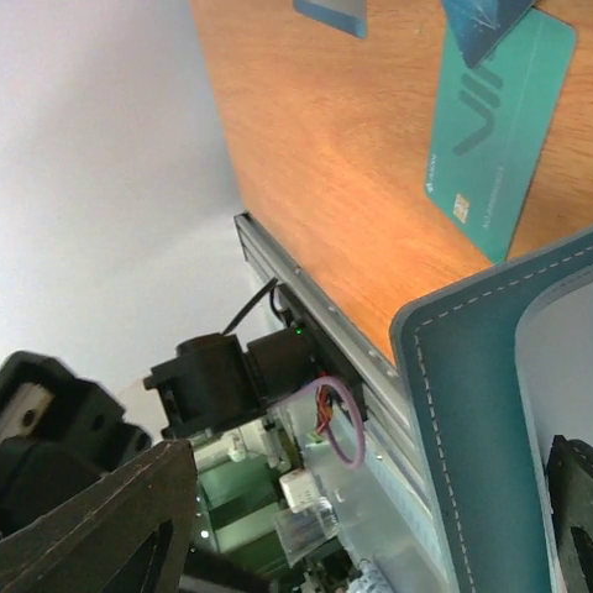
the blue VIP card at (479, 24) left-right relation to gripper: right
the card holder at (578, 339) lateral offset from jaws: right: 0.04 m
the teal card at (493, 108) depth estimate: 0.16 m
